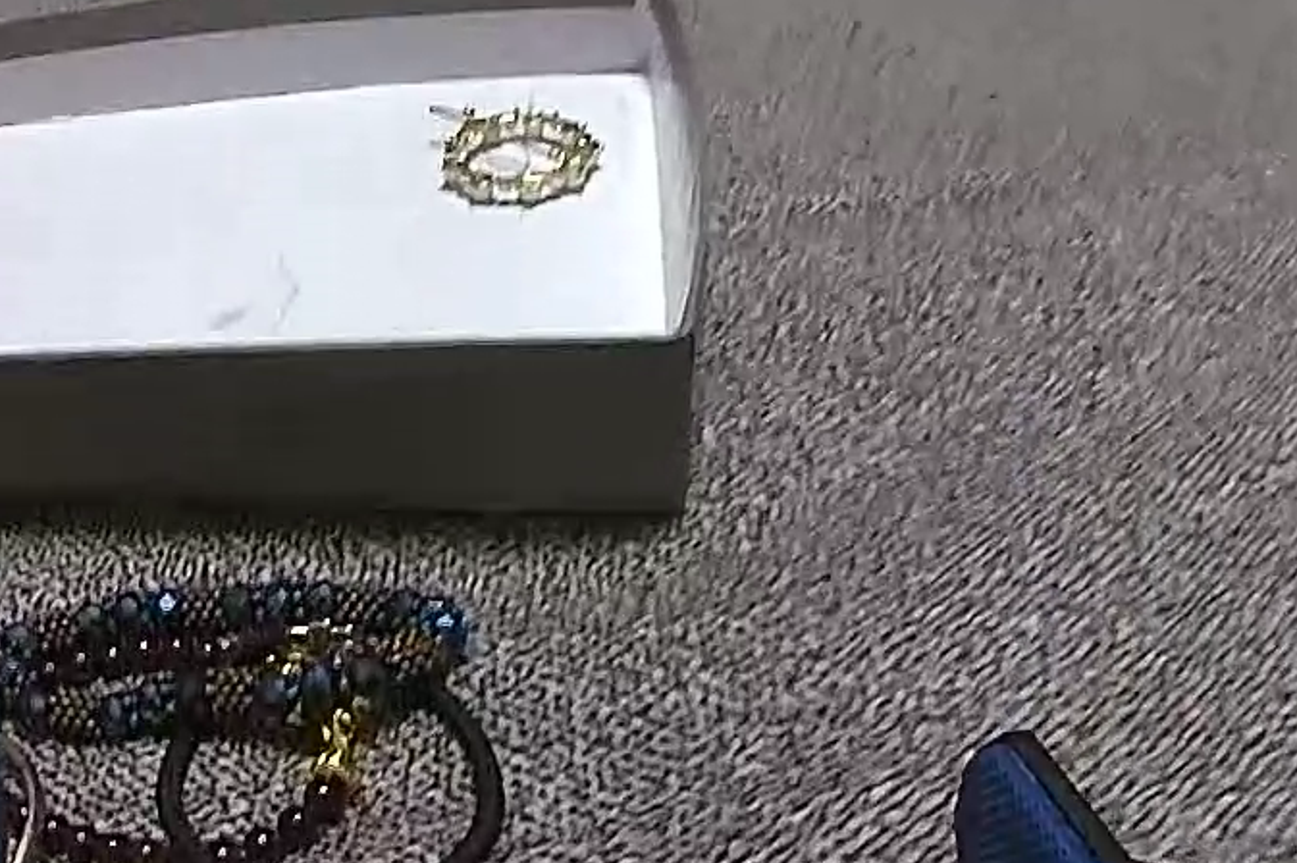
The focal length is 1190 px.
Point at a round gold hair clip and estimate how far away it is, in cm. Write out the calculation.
Pixel: (521, 153)
Edge pixels: (442, 156), (600, 156)
Span in the image = 600 - 442 = 158 px
True span ~ 4.1 cm
Depth = focal length * true span / span in the image = 1190 * 4.1 / 158 = 30.9 cm
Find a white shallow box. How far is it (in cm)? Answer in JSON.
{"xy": [178, 257], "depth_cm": 28.8}
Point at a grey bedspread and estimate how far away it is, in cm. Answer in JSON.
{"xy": [1270, 343], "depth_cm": 21.6}
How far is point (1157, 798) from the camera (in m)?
0.138
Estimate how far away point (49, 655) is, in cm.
18.6
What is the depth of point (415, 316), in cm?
25.4
